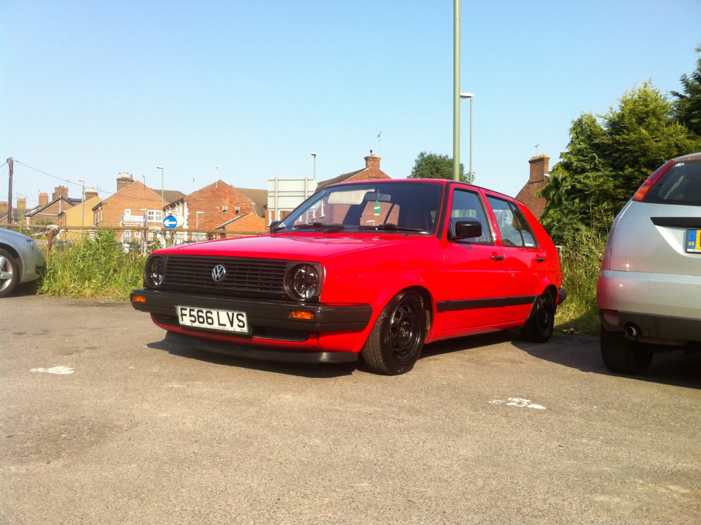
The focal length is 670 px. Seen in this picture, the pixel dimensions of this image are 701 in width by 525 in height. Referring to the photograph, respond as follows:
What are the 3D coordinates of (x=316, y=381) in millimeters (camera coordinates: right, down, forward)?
(-226, 798, 4508)

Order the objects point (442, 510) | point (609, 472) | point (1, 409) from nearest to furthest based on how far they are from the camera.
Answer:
point (442, 510) < point (609, 472) < point (1, 409)

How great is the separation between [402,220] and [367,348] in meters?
1.28

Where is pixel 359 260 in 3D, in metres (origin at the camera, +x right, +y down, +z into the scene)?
(0.06, -0.02, 4.45)

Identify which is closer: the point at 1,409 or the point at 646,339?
the point at 1,409

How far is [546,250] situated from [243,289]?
376 centimetres

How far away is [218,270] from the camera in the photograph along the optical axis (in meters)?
4.68

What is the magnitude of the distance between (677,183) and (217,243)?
3344 mm

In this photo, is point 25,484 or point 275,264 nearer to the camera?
point 25,484

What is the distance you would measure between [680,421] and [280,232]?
335cm

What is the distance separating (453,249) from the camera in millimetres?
5382

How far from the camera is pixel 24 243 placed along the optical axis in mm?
9869

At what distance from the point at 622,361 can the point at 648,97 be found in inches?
650

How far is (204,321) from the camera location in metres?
4.61

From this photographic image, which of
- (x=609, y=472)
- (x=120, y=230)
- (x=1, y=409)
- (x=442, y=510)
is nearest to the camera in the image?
(x=442, y=510)

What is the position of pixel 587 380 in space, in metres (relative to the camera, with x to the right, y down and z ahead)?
(1.75, 0.87, 4.96)

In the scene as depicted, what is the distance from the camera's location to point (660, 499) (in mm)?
2654

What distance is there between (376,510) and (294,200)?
572 inches

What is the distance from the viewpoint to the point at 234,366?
4.87m

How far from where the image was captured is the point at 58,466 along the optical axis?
9.14 ft

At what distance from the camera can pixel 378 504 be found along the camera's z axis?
8.21ft

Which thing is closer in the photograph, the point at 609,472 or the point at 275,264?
the point at 609,472

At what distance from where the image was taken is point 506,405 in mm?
4078
